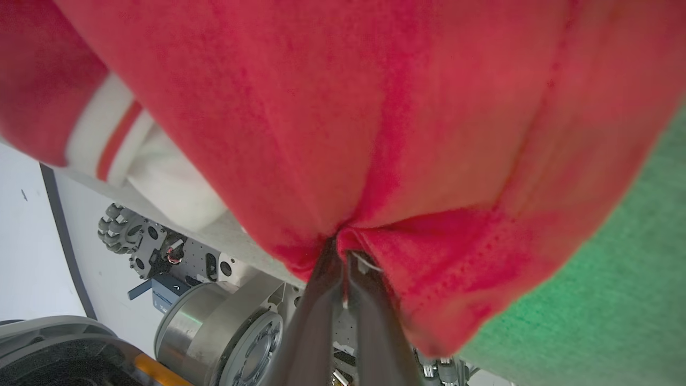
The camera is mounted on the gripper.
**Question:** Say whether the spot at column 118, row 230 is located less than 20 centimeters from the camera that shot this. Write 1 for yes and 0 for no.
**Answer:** 0

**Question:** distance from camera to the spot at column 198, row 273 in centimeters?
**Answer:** The spot at column 198, row 273 sits about 34.8 centimeters away.

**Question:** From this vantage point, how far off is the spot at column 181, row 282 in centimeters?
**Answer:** Somewhere near 35.4 centimeters.

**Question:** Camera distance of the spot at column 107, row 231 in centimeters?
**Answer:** Somewhere near 32.5 centimeters.

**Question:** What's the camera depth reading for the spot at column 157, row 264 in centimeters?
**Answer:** I'd say 34.9 centimeters.

